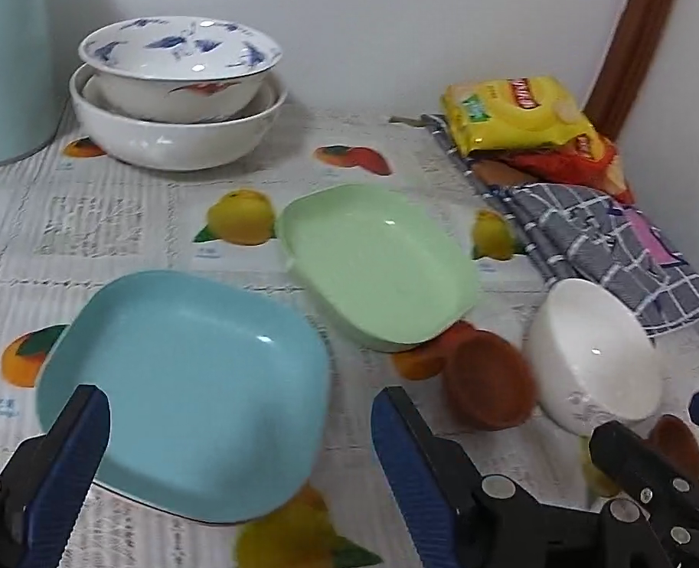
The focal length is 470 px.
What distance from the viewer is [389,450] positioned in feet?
0.330

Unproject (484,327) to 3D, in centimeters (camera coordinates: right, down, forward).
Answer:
(10.7, 3.4, 36.0)

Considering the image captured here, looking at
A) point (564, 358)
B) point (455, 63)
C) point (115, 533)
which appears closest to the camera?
point (115, 533)

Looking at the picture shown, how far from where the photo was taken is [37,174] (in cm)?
33.0

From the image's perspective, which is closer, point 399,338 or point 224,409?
point 224,409

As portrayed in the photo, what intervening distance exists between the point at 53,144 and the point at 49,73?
7.0 centimetres

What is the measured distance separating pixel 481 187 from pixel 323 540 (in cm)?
40.5

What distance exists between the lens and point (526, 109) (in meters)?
0.508

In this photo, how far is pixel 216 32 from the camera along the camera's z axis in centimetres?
41.9

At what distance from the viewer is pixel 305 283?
1.090 feet

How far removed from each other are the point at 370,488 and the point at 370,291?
14.8 centimetres

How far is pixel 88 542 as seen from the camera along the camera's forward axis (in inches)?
6.93

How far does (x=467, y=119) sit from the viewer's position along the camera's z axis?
1.659 feet

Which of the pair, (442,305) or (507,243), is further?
(507,243)

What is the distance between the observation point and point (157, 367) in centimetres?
24.4

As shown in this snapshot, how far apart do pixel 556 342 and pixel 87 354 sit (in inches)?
11.10

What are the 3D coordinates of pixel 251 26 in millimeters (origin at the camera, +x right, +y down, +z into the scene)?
(-96, -286, 459)

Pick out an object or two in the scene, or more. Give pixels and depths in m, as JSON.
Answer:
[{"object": "green square plate", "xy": [374, 262], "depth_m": 0.370}, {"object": "brown saucer", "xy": [490, 376], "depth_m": 0.309}, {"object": "checked cloth", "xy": [609, 239], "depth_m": 0.467}, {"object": "blue square plate", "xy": [187, 383], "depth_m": 0.244}, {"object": "white bowl", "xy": [592, 353], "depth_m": 0.344}]
